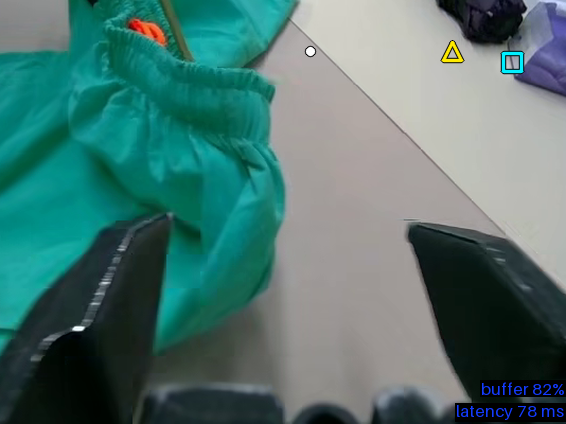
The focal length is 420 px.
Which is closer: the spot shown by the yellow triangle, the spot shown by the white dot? spot shown by the white dot
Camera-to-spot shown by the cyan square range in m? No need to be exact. 0.51
